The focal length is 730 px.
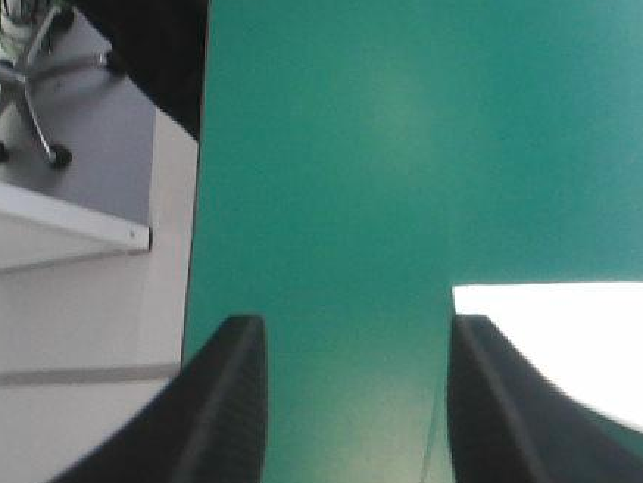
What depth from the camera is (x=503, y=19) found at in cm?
45.2

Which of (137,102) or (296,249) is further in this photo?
(137,102)

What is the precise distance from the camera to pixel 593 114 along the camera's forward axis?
0.410m

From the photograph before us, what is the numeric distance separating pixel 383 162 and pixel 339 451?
0.588 feet

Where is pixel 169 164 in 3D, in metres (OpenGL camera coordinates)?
(-0.392, 0.201, -1.894)

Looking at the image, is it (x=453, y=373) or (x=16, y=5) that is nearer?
(x=453, y=373)

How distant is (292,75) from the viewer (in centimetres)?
52.7

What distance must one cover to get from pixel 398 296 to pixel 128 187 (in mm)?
1634

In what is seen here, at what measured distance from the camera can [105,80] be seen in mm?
2130

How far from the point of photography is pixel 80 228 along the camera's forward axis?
5.491 ft

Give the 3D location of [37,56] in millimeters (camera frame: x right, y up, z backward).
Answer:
(-906, 594, -2343)

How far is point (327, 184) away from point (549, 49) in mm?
167

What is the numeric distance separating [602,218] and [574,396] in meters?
0.096

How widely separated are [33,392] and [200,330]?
1.592 metres

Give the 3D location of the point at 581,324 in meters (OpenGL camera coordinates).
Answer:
(0.138, -0.044, -0.386)

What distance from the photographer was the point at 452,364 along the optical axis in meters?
0.114

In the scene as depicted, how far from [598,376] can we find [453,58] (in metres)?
0.215

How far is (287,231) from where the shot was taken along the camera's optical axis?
49.7 cm

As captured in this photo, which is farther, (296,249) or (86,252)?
(86,252)

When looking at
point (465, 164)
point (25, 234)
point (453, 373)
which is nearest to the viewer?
point (453, 373)

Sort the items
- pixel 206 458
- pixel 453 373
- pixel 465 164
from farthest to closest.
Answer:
pixel 465 164 > pixel 453 373 > pixel 206 458

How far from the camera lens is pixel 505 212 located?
0.423 meters

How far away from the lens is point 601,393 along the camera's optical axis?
37.4 centimetres
